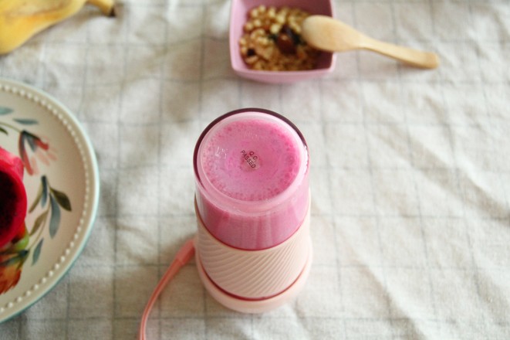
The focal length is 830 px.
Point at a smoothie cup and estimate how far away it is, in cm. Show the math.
Pixel: (252, 205)
Opposite edges: (252, 108), (252, 311)
Apparent size = 311 - 108 = 203 px
True size ≈ 14.1 cm
Distance from the camera = focal length · true size / apparent size = 830 · 14.1 / 203 = 57.7 cm
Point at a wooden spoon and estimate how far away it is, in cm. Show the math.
Pixel: (357, 40)
Opposite edges: (302, 26), (437, 63)
Apparent size = √((437 - 302)² + (63 - 26)²) = 140 px
True size ≈ 12.3 cm
Distance from the camera = focal length · true size / apparent size = 830 · 12.3 / 140 = 72.9 cm
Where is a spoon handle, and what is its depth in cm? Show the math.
Pixel: (402, 53)
Opposite edges: (363, 42), (438, 63)
Apparent size = √((438 - 363)² + (63 - 42)²) = 78 px
True size ≈ 7.1 cm
Distance from the camera = focal length · true size / apparent size = 830 · 7.1 / 78 = 75.6 cm
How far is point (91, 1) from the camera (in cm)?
76.6
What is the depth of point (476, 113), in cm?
73.5
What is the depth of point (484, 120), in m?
0.73
